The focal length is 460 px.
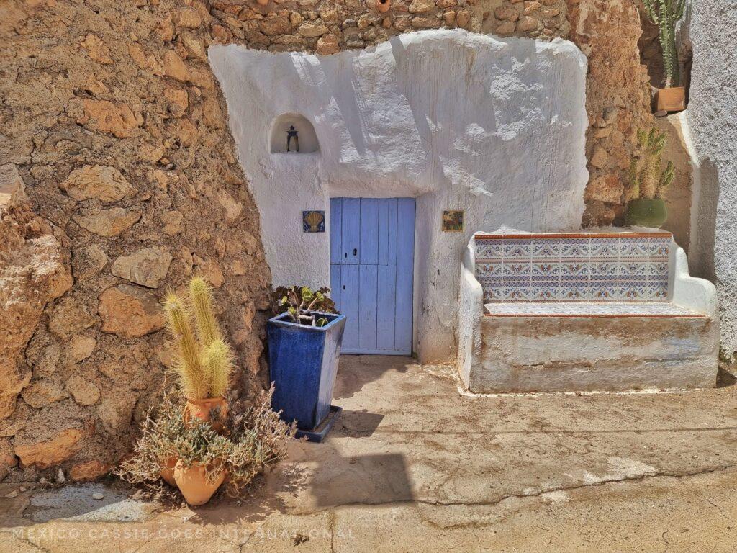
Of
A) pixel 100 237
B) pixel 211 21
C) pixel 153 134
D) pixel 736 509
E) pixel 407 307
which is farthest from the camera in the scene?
pixel 407 307

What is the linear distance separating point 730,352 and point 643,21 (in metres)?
4.50

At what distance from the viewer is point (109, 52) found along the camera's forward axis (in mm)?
3332

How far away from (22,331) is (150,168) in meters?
1.39

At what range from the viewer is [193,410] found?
2578 millimetres

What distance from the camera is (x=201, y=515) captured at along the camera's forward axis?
245 centimetres

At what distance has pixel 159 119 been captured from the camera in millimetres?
3572

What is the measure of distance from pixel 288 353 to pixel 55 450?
1.55 m

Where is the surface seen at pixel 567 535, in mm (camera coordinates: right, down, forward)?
(993, 1291, 2314)

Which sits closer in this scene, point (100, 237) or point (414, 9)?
point (100, 237)

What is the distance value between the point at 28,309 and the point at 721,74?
6415 millimetres

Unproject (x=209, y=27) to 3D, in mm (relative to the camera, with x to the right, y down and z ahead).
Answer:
(-1475, -2318, 4312)

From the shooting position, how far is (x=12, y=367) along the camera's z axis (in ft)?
8.23

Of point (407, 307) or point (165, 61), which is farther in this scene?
point (407, 307)

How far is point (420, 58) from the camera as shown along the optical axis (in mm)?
4520

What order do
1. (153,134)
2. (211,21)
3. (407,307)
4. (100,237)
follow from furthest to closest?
1. (407,307)
2. (211,21)
3. (153,134)
4. (100,237)

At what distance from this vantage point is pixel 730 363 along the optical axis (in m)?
4.50

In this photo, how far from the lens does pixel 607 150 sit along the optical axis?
4.76m

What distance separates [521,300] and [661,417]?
1.51 meters

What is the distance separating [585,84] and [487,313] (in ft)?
8.30

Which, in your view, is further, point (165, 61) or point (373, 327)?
point (373, 327)

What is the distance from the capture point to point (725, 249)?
15.2 feet

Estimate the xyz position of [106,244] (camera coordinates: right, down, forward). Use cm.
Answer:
(-167, -20, 296)
